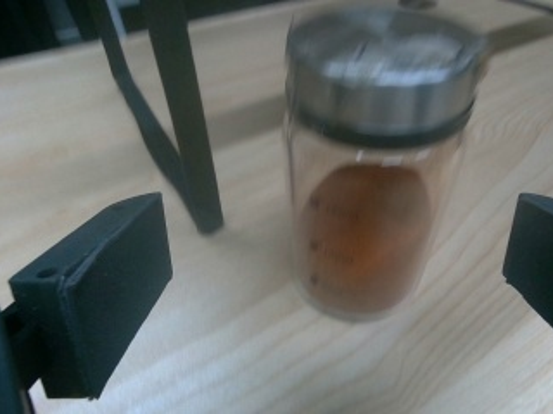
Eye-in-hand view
Operator: Looking at this photo, would you say the spot at pixel (401,311) is nearer to the camera than the jar @ (374,188)?
Robot: no
Operator: What depth would a depth sensor at the camera report for the spot at pixel (208,125)?
Robot: 343 mm
Operator: the depth at the spot at pixel (362,180)?
Robot: 144 mm
Operator: Tell me how far it is between the jar @ (374,188) and the spot at pixel (362,180).
Robot: 6 mm
Operator: Estimate the camera's range to the spot at pixel (30,30).
Robot: 1833 mm
Operator: Checking: how far is the spot at pixel (33,149) from my camera right now?
Robot: 330 mm
Operator: How far away from the viewer does the spot at pixel (273,45) sit?
Robot: 465 mm
